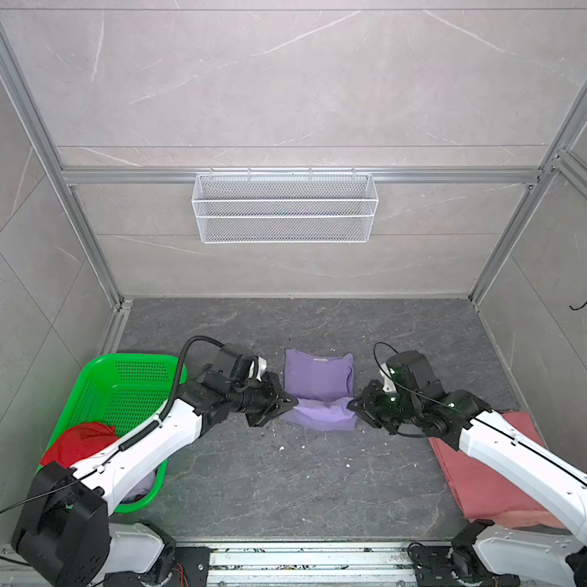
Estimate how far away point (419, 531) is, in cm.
79.7
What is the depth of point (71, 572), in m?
0.407
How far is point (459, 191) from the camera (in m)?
0.983
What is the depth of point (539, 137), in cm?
87.6
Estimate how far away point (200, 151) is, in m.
0.898
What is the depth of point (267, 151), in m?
0.898
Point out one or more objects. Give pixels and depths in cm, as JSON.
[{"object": "white wire mesh shelf", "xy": [351, 209], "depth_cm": 90.3}]
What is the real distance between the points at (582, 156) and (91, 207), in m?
1.200
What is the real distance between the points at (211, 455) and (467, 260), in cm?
93.4
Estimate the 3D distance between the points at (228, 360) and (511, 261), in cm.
92.7
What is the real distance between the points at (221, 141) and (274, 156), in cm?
13.0
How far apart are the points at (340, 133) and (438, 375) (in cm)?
67.5
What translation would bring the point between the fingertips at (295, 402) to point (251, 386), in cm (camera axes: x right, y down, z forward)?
-8.6, -4.7, -8.7
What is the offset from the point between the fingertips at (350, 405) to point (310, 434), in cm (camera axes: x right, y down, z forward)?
-7.4, 9.6, 12.2
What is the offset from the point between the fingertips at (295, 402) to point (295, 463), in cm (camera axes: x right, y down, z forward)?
0.3, 16.2, 9.5
